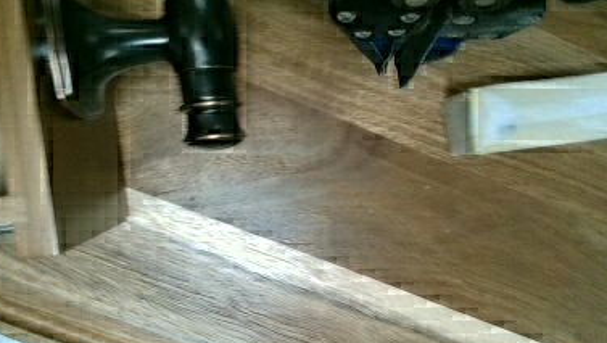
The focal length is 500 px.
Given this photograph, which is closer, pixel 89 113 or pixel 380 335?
pixel 89 113

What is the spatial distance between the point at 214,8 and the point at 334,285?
0.15m

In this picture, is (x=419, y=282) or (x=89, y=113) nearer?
(x=89, y=113)

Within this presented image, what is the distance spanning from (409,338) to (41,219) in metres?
0.20

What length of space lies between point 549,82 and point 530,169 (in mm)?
53

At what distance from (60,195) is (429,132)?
0.18 metres

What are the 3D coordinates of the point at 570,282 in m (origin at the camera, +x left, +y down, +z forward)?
(-0.149, 0.062, 0.281)

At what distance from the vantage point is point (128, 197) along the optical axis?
0.25 metres

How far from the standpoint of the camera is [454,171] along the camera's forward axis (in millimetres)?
271

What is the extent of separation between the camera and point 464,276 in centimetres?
27.3

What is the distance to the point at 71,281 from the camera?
0.820 ft

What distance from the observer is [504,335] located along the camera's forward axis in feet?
0.91

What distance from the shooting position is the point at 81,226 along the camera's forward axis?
17.8 centimetres

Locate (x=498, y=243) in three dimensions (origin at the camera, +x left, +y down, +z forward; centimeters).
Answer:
(-10.7, 4.0, 27.5)

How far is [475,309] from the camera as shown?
0.901 feet

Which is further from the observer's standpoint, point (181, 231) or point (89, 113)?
point (181, 231)

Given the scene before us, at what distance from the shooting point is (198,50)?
18.4cm

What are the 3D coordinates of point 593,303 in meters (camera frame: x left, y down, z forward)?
(-0.163, 0.074, 0.282)

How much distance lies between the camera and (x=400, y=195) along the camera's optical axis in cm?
26.8

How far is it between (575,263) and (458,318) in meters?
0.07

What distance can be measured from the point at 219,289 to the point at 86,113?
11.7 centimetres
